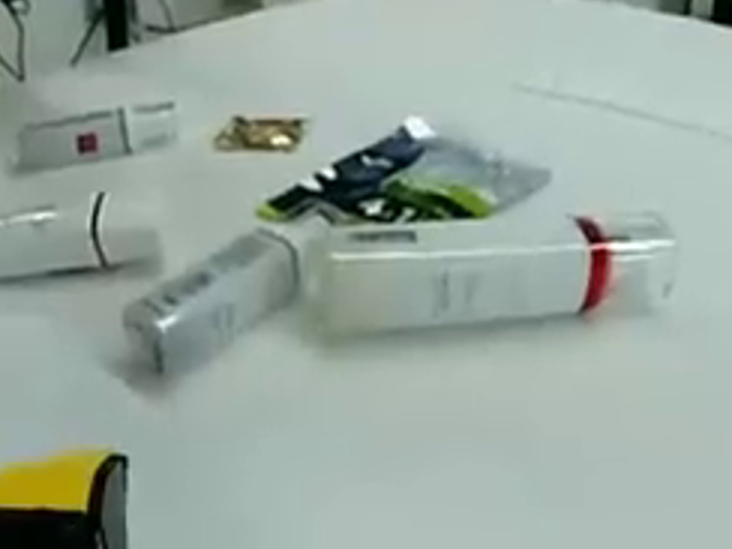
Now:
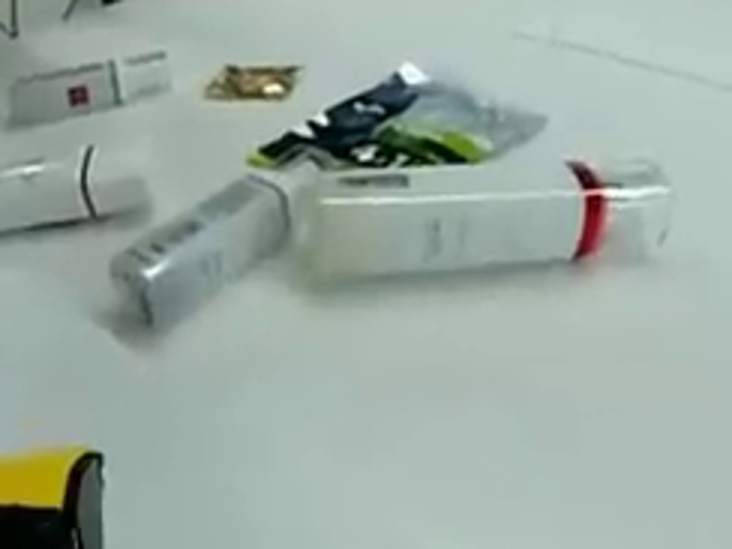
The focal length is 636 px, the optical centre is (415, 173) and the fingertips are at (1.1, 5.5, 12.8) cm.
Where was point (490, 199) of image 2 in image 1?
[497, 254]
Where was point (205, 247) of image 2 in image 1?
[217, 299]
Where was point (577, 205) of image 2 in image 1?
[583, 259]
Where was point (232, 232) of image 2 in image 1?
[243, 285]
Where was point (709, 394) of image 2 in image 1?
[712, 441]
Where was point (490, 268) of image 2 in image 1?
[498, 322]
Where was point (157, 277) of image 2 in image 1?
[170, 328]
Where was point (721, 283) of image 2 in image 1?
[724, 333]
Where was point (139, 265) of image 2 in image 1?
[152, 316]
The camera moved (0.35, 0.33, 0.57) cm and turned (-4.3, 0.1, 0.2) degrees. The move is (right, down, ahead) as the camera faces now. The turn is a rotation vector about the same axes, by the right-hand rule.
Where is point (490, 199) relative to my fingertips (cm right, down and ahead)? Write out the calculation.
Match in image 1: (497, 254)
Lens distortion: small
Corrected for the turn = (497, 254) rotated by (4.3, -0.1, -0.2) degrees = (496, 206)
Disparity in y = 206 − 199 = 7 px, too small to triangulate
Estimated depth ≈ 26.8 cm
Right of the camera = (x − centre x) × depth / focal length = (490 − 415) × 26.8 / 636 = 3.2 cm
Down from the camera = (y − centre y) × depth / focal length = (199 − 173) × 26.8 / 636 = 1.1 cm
From the fingertips = (right, down, depth) − fingertips = (3.2, 1.1, 26.8) − (1.1, 5.5, 12.8) = (2.1, -4.4, 14.0) cm
If I closed now, would that point be between the fingertips? no
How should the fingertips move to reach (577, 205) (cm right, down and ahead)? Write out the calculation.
Match in image 1: (583, 259)
Lens distortion: small
Corrected for the turn = (583, 259) rotated by (4.3, -0.1, -0.2) degrees = (581, 210)
Disparity in y = 210 − 205 = 5 px, too small to triangulate
Estimated depth ≈ 27.7 cm
Right of the camera = (x − centre x) × depth / focal length = (577 − 415) × 27.7 / 636 = 7.1 cm
Down from the camera = (y − centre y) × depth / focal length = (205 − 173) × 27.7 / 636 = 1.4 cm
From the fingertips = (right, down, depth) − fingertips = (7.1, 1.4, 27.7) − (1.1, 5.5, 12.8) = (6.0, -4.1, 14.9) cm
If I closed now, would that point be between the fingertips? no
